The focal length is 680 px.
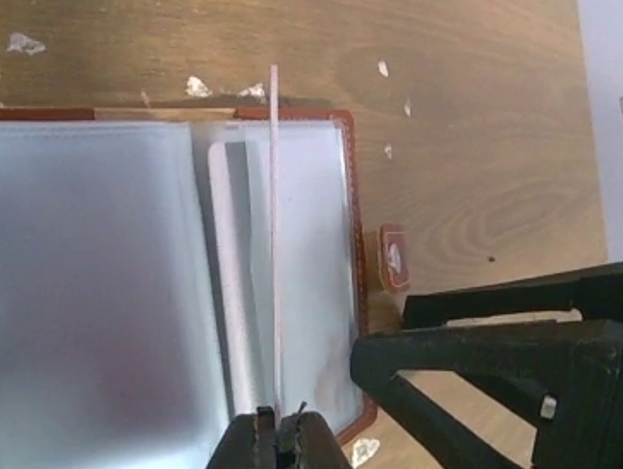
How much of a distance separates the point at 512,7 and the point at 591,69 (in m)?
0.23

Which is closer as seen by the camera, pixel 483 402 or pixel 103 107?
pixel 103 107

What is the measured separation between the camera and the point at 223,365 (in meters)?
0.16

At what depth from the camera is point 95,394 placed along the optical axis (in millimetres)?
129

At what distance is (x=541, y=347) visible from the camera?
0.557 feet

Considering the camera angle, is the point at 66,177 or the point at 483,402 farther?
the point at 483,402

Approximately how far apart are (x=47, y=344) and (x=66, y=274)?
0.01m

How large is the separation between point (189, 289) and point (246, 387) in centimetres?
3.2

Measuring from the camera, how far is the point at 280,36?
0.668ft

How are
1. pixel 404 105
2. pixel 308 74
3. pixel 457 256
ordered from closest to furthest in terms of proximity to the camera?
1. pixel 308 74
2. pixel 404 105
3. pixel 457 256

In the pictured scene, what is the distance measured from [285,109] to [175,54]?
0.05 meters

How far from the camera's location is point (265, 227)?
0.576 ft

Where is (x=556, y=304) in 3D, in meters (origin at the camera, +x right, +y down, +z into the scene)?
(0.082, 0.023, 0.229)

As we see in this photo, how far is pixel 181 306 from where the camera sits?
14.9 cm

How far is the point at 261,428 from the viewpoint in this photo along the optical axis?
88 mm

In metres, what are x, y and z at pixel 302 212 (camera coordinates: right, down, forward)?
(-0.003, -0.006, 0.195)

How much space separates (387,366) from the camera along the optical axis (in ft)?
0.67

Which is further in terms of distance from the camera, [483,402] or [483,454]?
[483,402]

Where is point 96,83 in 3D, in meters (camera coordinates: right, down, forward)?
(-0.048, -0.033, 0.146)

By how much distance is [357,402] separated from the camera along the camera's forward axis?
21.9cm

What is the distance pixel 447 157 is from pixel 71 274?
20.9 centimetres

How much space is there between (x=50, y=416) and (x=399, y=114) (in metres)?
0.18

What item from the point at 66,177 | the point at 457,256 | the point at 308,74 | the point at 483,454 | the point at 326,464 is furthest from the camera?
the point at 457,256
